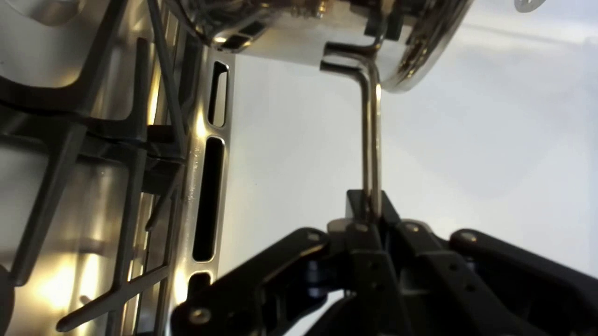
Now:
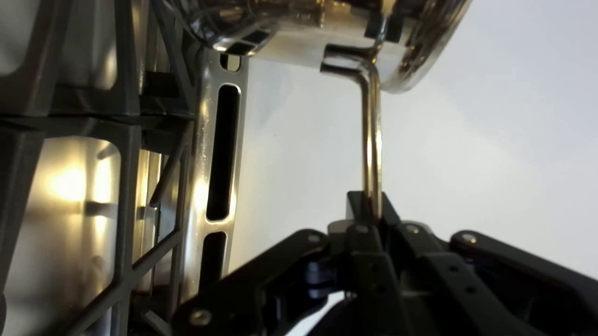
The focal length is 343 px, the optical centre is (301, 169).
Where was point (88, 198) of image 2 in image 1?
[84, 235]
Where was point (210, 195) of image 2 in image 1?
[196, 238]
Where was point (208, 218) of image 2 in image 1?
[194, 259]
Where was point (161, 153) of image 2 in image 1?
[153, 194]
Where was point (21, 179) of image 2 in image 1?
[67, 156]
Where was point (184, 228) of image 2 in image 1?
[172, 265]
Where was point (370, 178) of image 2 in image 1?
moved
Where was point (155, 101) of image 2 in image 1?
[152, 146]
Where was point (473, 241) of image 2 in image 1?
on the gripper
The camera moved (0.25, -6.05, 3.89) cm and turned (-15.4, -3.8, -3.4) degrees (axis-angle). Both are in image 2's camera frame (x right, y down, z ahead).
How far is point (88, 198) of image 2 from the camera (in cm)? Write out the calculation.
Same point in image 1: (84, 235)
Lens distortion: small
Corrected for the turn = (84, 235) rotated by (15.4, 3.8, 3.4) degrees = (116, 130)
Disparity in y = 130 - 198 = -68 px
Pixels from centre = 130 - 169 = -39 px
Depth = (focal length · move down - pixels from centre · move ahead) / disparity = (343 · (-6.05) - (-39) · 3.89) / (-68) = (-2075.15 - (-151.71)) / (-68) = -1923.44 / (-68) = 28.3 cm
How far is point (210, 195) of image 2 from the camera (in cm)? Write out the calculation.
Same point in image 1: (196, 238)
Lens distortion: small
Corrected for the turn = (196, 238) rotated by (15.4, 3.8, 3.4) degrees = (221, 139)
Disparity in y = 139 - 195 = -56 px
Pixels from centre = 139 - 169 = -30 px
Depth = (focal length · move down - pixels from centre · move ahead) / disparity = (343 · (-6.05) - (-30) · 3.89) / (-56) = (-2075.15 - (-116.7)) / (-56) = -1958.45 / (-56) = 35.0 cm
